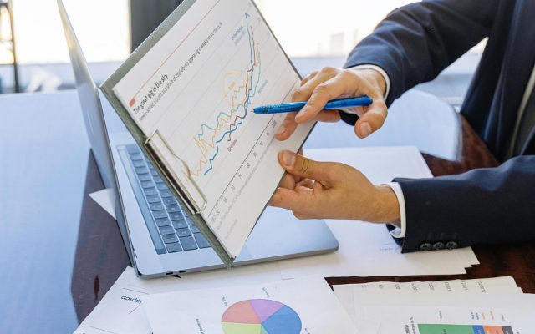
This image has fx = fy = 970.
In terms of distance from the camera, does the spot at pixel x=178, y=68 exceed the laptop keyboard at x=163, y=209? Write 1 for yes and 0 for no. 0
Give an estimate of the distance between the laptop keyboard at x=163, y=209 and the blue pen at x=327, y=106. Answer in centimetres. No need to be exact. Just about 24 centimetres.
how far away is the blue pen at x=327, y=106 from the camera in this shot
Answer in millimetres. About 1164 millimetres.
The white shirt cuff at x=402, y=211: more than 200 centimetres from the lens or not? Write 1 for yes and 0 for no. 0
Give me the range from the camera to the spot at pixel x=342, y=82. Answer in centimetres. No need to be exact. I'd estimate 122 centimetres.
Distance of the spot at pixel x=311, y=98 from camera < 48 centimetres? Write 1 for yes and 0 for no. 0
